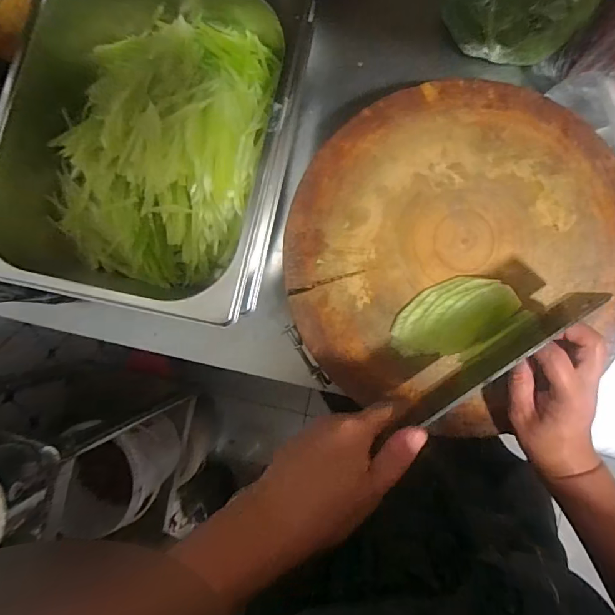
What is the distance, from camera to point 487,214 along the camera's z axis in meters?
0.420

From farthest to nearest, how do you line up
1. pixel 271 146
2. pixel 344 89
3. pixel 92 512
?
pixel 92 512 > pixel 344 89 > pixel 271 146

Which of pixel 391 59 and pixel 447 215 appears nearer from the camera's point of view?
pixel 447 215

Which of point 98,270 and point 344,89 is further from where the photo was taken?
point 344,89

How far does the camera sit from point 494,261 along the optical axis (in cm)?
42.4

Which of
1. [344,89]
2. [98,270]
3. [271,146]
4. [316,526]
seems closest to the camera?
[316,526]

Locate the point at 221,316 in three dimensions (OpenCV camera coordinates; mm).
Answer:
(-71, 5, 387)

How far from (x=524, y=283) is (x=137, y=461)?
2.499 ft

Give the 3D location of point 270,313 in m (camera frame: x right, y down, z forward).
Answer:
(-0.043, 0.004, 0.560)

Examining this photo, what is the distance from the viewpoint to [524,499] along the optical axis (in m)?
0.429

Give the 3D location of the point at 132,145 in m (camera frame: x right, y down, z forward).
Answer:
(-0.154, -0.148, 0.396)

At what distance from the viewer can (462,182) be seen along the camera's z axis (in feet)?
1.391

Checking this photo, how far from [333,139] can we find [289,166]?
103mm

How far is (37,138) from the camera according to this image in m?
0.459

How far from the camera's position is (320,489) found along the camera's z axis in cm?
30.6

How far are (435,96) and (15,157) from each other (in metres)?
0.423

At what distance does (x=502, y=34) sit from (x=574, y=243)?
0.236 metres

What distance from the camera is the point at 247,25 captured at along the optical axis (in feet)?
1.445

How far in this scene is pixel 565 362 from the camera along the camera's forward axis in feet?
1.115

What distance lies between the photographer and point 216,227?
0.443 meters

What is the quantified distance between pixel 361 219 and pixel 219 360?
0.821 ft

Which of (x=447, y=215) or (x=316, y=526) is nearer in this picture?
(x=316, y=526)

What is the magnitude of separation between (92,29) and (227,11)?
0.467 feet
